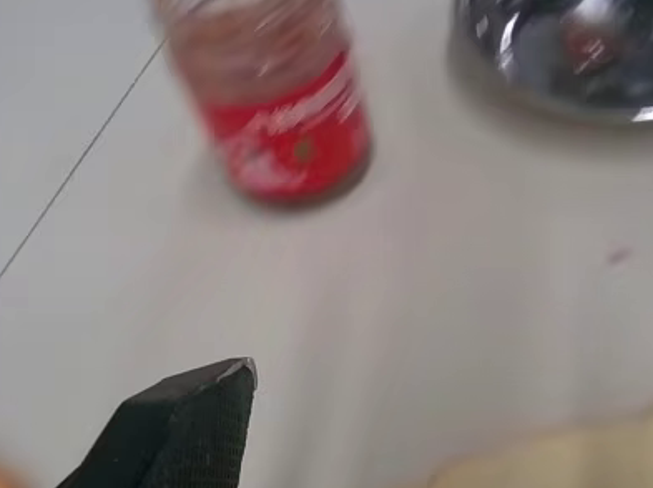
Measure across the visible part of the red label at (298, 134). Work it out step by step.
Actual span ≈ 4.9 cm
Endpoints: (225, 161), (362, 112)
Span in the image = √((362 − 225)² + (161 − 112)²) = 145 px
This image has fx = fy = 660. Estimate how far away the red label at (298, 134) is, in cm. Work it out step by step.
Depth = focal length × actual span ÷ span in the image = 660 × 4.9 ÷ 145 = 22.3 cm
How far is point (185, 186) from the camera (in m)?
0.26
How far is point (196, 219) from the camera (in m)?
0.25
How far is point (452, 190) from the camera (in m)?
0.24
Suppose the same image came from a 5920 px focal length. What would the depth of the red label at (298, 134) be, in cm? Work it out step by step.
Depth = focal length × actual span ÷ span in the image = 5920 × 4.9 ÷ 145 = 200.1 cm
